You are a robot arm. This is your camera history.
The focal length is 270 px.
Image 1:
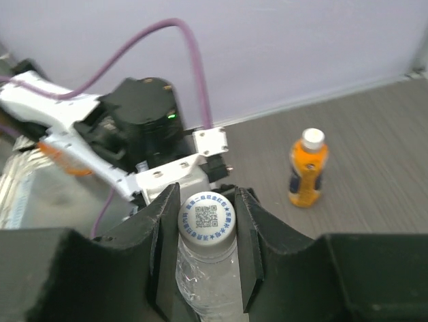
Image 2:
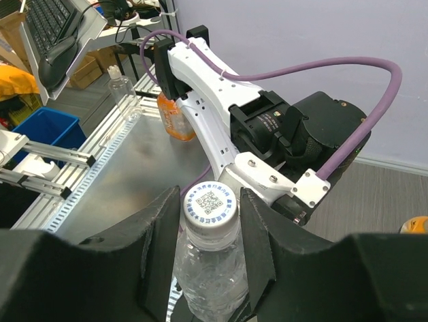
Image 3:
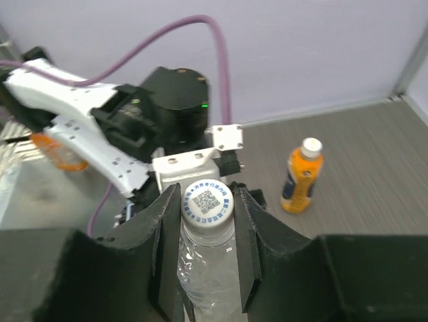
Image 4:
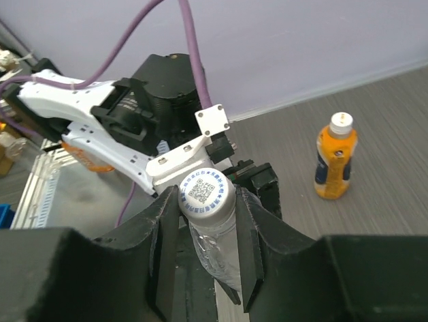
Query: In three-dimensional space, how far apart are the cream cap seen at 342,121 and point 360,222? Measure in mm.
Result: 234 mm.
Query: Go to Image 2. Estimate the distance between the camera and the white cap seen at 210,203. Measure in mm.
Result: 137 mm.
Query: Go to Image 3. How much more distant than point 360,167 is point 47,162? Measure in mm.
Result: 122 mm.
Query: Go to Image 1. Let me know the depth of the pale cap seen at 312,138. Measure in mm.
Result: 418 mm.
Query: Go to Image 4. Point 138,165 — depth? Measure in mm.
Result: 492 mm.
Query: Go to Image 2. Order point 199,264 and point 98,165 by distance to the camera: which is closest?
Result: Point 199,264.
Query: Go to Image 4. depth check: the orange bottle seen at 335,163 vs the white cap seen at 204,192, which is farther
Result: The orange bottle.
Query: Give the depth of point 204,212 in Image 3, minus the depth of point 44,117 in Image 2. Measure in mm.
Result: -1451 mm.
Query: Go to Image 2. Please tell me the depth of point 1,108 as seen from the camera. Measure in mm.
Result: 1925 mm.
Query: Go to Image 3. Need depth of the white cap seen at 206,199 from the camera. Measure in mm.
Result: 136 mm.
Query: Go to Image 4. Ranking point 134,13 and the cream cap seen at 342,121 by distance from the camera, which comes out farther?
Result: Point 134,13.
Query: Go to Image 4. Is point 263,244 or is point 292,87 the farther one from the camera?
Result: Point 292,87.
